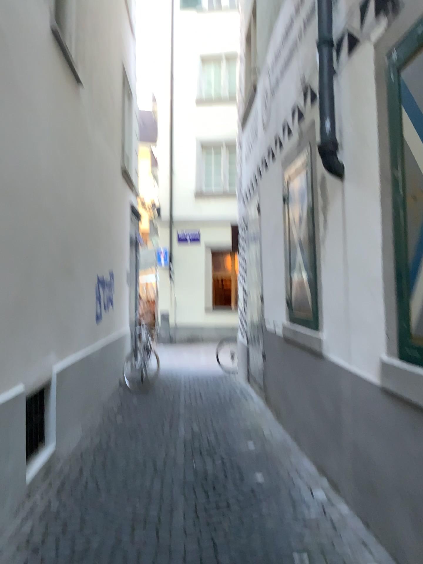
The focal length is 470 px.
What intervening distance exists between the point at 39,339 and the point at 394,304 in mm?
2443

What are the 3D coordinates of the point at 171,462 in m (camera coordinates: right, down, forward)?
(-0.33, 1.57, 3.93)

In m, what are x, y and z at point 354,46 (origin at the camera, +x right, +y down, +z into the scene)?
(0.84, -1.34, 2.74)

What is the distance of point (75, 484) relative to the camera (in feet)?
10.9

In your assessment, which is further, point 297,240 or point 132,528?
point 297,240

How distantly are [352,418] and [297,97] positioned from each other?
2.66 m

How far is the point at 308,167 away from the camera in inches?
149

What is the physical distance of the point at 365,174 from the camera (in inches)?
104

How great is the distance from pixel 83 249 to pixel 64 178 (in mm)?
1028

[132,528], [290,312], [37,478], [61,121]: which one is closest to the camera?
[132,528]

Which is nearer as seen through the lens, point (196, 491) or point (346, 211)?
point (346, 211)

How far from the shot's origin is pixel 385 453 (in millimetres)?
2396

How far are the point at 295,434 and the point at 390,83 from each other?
315 cm

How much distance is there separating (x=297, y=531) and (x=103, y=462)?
1.78 meters

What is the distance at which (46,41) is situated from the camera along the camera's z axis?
3.68 metres

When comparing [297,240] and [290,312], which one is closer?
[297,240]

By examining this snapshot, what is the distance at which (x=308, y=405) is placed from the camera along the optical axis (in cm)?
388

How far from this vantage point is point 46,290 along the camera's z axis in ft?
11.8

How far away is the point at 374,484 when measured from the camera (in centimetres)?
255

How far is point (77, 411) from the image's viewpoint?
4.43m

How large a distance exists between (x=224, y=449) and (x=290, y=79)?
3.42 m

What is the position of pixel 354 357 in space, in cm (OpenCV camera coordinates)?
(89, 50, 290)

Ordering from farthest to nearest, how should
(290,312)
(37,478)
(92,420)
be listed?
(92,420)
(290,312)
(37,478)
